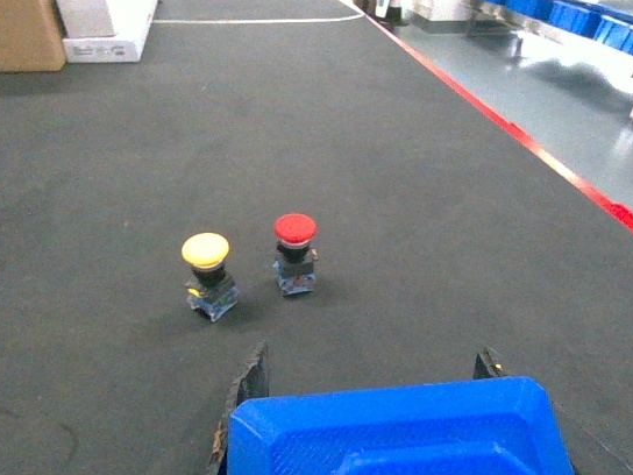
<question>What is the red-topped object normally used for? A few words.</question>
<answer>Pressing to operate a machine</answer>
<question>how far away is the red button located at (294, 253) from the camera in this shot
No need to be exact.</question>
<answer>44cm</answer>
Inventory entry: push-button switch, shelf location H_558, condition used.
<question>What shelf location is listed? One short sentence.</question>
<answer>The listed shelf location is H_558.</answer>
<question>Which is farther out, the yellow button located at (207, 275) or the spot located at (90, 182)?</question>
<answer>the spot located at (90, 182)</answer>
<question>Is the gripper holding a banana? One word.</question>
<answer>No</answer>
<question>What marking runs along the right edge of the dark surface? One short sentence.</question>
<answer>A red stripe runs along its right edge.</answer>
